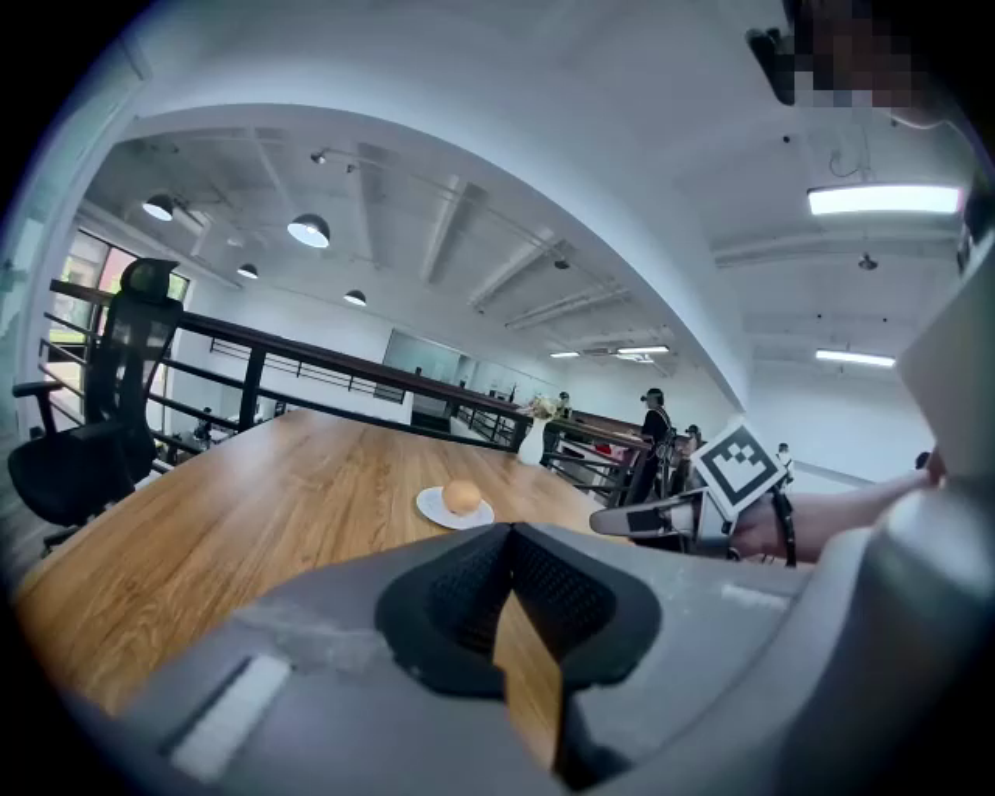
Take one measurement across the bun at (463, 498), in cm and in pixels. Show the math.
Actual size ≈ 7.1 cm
Endpoints: (443, 498), (482, 498)
Size in the image = 482 - 443 = 39 px
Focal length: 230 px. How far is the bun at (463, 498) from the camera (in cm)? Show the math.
Depth = focal length * actual size / size in the image = 230 * 7.1 / 39 = 41.9 cm
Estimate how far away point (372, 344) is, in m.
5.31
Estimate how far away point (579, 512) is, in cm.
60.3
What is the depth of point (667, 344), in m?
4.16
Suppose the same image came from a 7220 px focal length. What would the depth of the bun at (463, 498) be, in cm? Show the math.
Depth = focal length * actual size / size in the image = 7220 * 7.1 / 39 = 1314.4 cm
